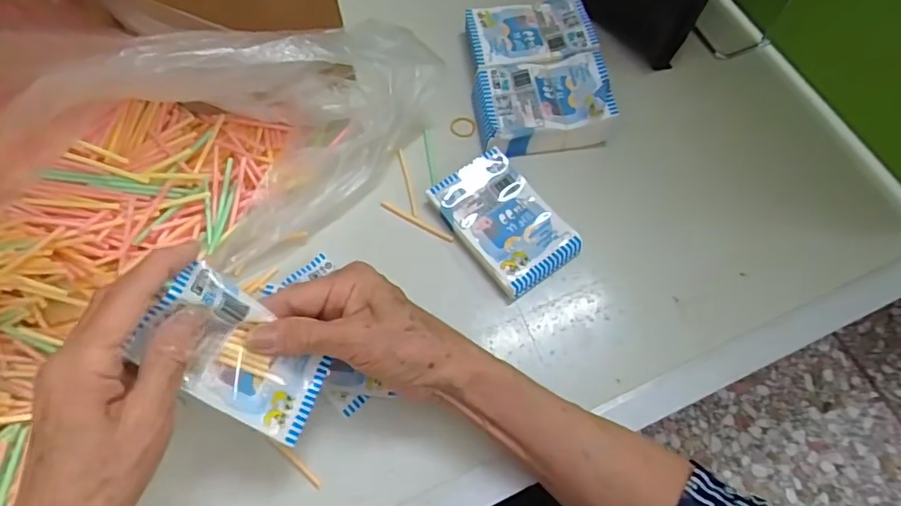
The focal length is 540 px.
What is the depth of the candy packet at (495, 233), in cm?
41.8
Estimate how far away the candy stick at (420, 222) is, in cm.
42.7
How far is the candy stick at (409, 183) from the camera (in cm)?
43.7
